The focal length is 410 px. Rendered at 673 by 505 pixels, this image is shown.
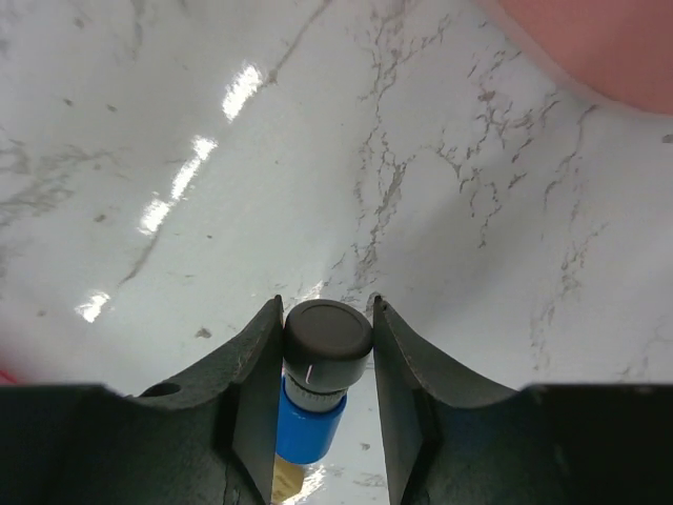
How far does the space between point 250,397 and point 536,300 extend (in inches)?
6.72

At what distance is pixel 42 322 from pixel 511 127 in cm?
28.5

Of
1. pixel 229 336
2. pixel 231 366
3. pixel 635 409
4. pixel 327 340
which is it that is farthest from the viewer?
pixel 229 336

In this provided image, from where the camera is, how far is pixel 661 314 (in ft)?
0.658

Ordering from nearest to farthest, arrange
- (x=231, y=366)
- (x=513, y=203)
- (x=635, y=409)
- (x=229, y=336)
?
(x=635, y=409) < (x=231, y=366) < (x=513, y=203) < (x=229, y=336)

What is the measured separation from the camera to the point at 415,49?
0.584 ft

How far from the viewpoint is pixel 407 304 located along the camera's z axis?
0.216 metres

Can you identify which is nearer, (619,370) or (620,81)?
(620,81)

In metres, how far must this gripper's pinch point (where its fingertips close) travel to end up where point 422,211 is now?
0.079

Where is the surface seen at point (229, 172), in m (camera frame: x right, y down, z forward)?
(-0.052, -0.041, 0.206)

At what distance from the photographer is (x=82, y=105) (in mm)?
204

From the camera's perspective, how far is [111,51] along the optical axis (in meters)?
0.194

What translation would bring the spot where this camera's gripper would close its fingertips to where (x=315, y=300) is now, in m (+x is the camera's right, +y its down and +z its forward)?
(-0.005, -0.004, 0.002)

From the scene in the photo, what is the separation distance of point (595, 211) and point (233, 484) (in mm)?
192

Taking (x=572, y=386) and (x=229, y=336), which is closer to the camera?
(x=572, y=386)

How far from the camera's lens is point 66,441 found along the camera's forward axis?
0.108ft

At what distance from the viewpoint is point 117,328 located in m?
0.245

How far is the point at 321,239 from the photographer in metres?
0.211

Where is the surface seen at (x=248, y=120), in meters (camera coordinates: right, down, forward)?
(-0.041, -0.064, 0.196)

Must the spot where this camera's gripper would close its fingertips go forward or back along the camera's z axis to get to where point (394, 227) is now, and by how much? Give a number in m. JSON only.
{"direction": "forward", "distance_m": 0.055}

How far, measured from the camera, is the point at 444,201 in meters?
0.197

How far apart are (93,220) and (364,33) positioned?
6.74 inches

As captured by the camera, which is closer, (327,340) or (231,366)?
(231,366)

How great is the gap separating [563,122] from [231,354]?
17.1cm

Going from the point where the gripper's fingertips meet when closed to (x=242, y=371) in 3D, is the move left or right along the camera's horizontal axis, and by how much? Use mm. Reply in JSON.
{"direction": "left", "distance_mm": 17}

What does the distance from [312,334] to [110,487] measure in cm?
9.7

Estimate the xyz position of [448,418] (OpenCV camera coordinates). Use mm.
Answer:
(14, 21, 51)
